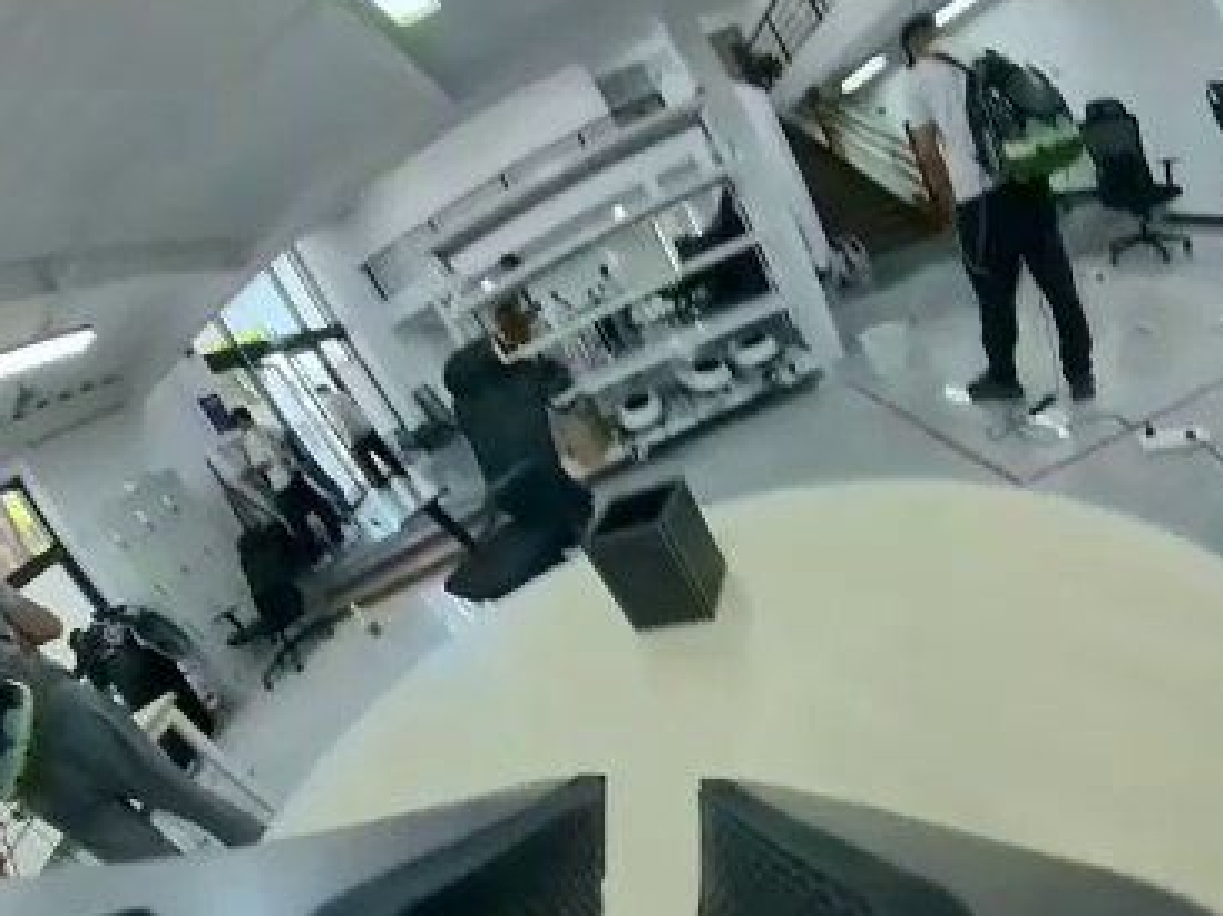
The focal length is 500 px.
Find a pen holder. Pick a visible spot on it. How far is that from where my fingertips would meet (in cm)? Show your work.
Where the fingertips would meet: pixel (607, 767), depth ~ 10.7 cm
Pen holder: pixel (656, 556), depth ~ 45.0 cm
Forward = object depth - fingertip depth = 45.0 - 10.7 = 34.3 cm
Right of the fingertips ~ 2.3 cm
Down from the fingertips ~ -3.0 cm
Total distance = sqrt(forward**2 + right**2 + down**2) = sqrt(34.3**2 + 2.3**2 + (-3.0)**2) = 34.5 cm
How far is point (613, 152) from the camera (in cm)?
255.7
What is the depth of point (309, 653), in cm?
334.8
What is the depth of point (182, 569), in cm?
312.0
